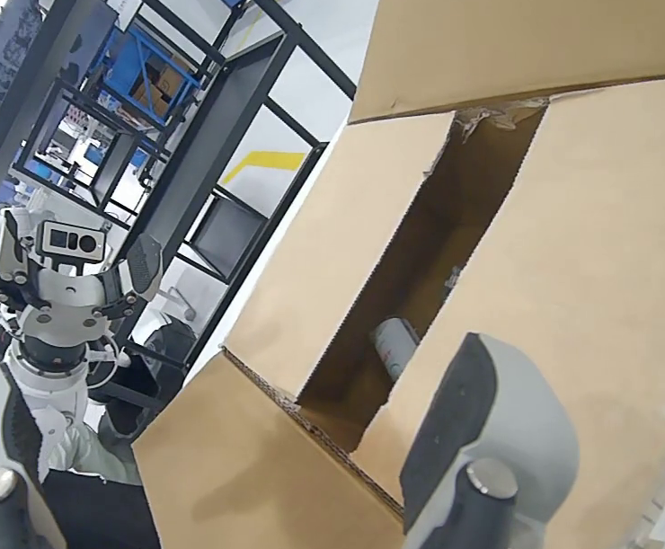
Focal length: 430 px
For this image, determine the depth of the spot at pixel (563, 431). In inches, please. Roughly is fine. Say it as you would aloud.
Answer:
three inches
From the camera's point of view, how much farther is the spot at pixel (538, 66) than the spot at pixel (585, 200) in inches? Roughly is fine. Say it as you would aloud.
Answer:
two inches
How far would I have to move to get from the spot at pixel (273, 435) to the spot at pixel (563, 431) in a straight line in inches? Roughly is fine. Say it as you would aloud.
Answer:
nine inches
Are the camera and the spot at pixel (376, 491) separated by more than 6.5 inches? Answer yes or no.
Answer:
yes
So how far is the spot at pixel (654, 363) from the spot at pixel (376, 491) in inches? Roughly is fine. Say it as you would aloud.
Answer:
five inches
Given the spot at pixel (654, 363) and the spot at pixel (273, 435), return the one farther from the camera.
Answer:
the spot at pixel (273, 435)
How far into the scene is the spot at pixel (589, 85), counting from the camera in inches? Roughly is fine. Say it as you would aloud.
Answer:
ten inches
